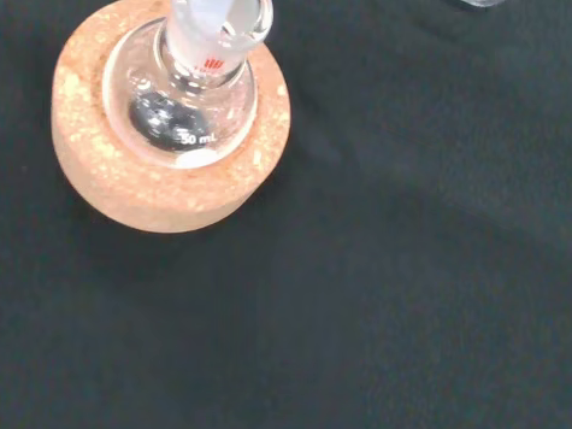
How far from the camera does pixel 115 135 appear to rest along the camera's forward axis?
0.231 m

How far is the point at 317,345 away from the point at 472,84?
0.136 meters

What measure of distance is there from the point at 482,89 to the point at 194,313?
161 millimetres

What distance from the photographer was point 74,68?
234 millimetres

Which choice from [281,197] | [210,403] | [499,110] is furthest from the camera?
[499,110]

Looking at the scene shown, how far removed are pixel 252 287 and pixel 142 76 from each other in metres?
0.086

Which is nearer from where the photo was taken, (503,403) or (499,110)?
(503,403)

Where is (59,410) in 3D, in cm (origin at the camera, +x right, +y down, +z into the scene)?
(-7.1, 6.1, 23.5)

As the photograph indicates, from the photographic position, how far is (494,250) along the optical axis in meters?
0.301

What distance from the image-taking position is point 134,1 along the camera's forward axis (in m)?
0.247

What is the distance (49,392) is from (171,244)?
62 mm

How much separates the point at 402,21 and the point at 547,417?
172 mm

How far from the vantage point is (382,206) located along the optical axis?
0.290 metres

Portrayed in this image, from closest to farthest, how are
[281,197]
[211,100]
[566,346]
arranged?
[211,100]
[281,197]
[566,346]

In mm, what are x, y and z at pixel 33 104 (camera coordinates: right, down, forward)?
(-88, -39, 258)

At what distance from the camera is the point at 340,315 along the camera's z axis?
0.895 ft

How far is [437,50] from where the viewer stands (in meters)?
0.319

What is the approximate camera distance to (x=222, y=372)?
0.833 feet

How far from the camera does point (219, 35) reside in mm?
187

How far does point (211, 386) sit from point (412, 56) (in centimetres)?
16.2

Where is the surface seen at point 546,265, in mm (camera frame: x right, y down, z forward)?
(107, 21, 307)

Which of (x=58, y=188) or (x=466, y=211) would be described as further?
(x=466, y=211)

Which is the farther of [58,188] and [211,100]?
[58,188]
